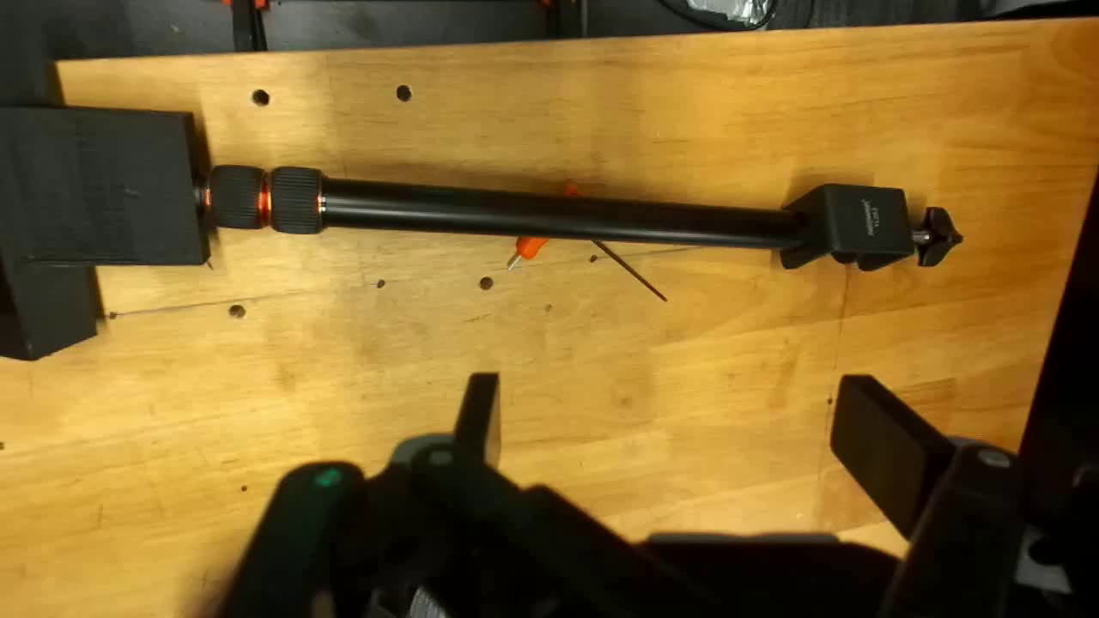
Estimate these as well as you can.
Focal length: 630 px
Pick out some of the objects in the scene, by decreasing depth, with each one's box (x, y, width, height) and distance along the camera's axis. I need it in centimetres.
1. orange screwdriver: [507, 182, 72, 88], 42.4 cm
2. black telescopic pole: [320, 179, 484, 70], 35.0 cm

